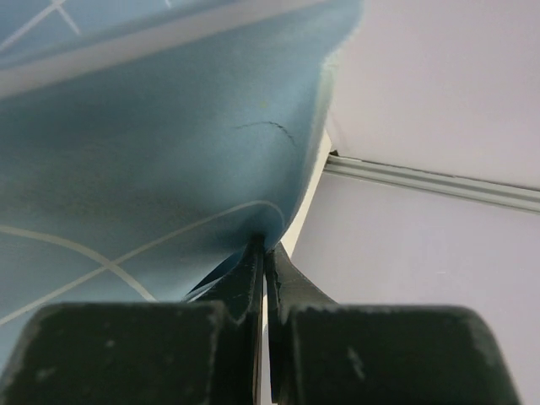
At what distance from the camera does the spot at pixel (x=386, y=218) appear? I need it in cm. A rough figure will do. 65 cm
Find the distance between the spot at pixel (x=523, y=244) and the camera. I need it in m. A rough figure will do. 0.55 m
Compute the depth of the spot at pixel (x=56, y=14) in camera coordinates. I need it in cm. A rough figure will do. 19 cm
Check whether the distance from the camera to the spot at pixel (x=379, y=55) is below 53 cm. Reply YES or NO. YES
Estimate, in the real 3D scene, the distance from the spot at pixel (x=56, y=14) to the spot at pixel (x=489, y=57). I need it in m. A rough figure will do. 0.40 m
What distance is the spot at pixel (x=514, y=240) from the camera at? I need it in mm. 557 mm
